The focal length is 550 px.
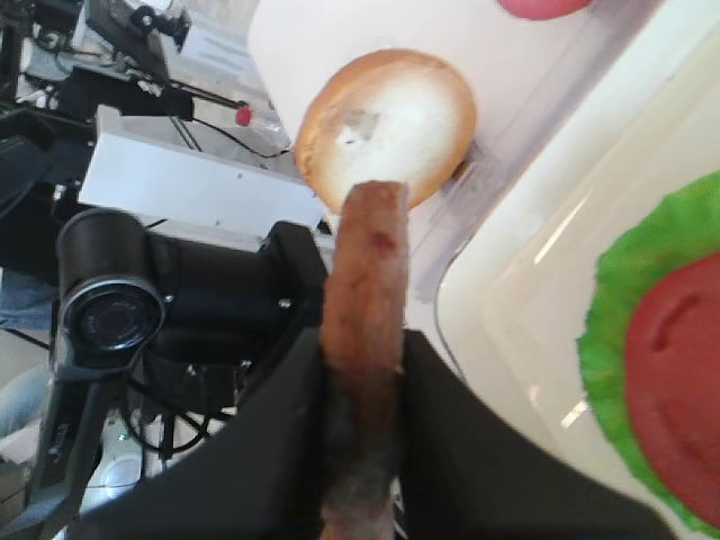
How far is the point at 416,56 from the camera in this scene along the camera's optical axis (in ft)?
0.864

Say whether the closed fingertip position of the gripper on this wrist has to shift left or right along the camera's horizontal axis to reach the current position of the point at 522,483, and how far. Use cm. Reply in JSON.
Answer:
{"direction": "right", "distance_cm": 1.9}

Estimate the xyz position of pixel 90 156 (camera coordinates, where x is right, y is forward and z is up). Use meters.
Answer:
(-0.423, 0.860, 0.149)

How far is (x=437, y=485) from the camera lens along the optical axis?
0.068 metres

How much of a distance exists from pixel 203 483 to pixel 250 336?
1.264ft

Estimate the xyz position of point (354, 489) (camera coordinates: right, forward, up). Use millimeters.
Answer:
(-1, 102, -44)

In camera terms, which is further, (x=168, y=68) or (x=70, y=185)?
(x=168, y=68)

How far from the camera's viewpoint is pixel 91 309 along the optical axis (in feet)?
1.160

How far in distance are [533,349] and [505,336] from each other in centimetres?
1.8

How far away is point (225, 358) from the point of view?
450 mm

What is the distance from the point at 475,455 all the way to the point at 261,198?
3.208 ft

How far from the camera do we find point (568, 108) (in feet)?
0.817

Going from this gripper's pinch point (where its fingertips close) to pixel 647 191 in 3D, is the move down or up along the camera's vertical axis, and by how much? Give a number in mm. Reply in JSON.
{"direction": "up", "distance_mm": 51}

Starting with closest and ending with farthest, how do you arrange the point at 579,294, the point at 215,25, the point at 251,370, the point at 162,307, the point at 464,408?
the point at 464,408 < the point at 579,294 < the point at 162,307 < the point at 251,370 < the point at 215,25

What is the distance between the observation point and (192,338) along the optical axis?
0.421 metres

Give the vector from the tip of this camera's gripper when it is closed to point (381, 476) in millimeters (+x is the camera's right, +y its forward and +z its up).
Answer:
(4, -20, -16)

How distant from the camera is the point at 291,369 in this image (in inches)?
3.82

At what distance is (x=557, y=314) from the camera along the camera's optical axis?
9.99 inches

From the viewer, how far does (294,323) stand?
16.80 inches

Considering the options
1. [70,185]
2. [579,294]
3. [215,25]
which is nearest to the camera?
[579,294]

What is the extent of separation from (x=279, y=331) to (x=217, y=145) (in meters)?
0.731

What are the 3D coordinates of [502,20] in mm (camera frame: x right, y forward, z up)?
(80, 319, 134)

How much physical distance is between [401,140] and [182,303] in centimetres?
20.8

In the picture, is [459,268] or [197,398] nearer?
[459,268]

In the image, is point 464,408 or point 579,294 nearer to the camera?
point 464,408

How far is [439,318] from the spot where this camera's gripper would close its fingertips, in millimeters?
164

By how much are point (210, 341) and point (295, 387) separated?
0.358m
